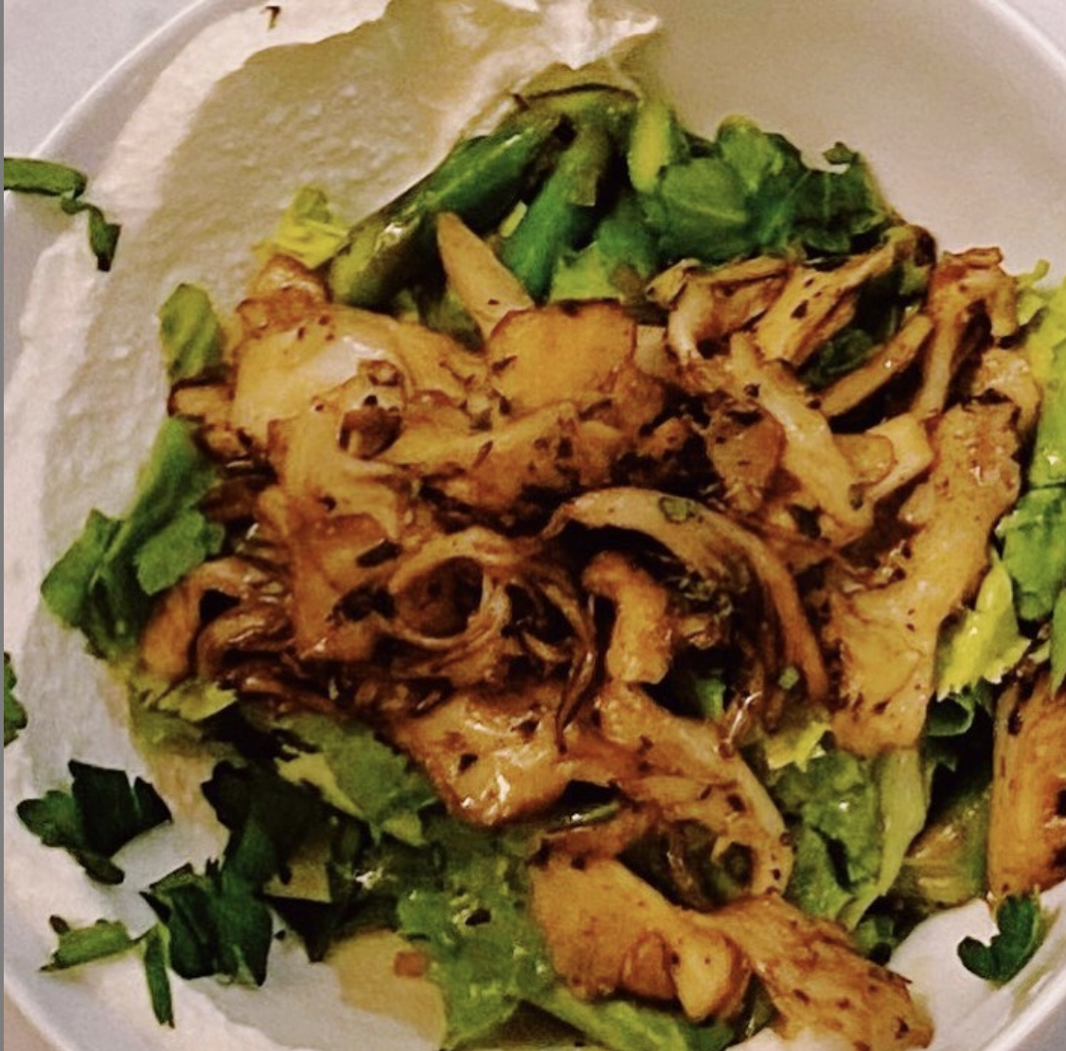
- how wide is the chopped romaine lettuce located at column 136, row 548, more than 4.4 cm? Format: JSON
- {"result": false}
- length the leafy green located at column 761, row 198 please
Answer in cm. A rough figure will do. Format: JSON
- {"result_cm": 5}
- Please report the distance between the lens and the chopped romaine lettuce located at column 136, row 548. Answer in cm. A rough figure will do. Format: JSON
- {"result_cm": 45}
